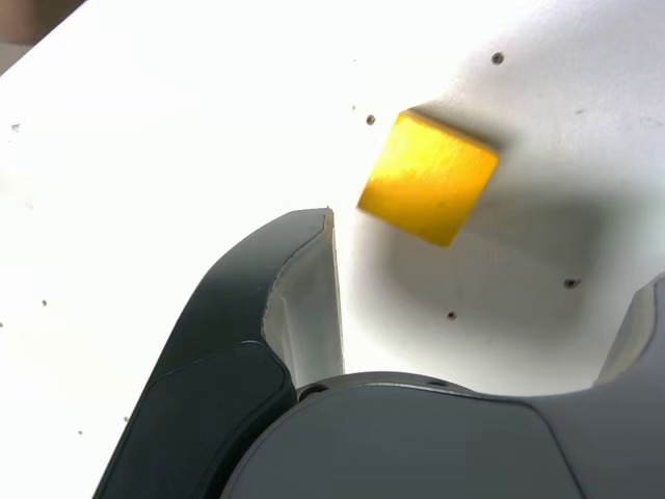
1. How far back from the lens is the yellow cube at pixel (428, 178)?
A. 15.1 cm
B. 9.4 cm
A
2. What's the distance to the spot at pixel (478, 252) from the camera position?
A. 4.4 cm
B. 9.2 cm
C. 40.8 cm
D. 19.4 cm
D
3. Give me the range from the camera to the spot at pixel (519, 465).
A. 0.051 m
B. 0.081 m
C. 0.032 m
A
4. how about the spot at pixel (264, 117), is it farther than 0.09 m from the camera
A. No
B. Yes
B
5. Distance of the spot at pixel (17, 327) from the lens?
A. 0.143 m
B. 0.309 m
B
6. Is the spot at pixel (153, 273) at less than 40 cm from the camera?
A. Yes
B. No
A
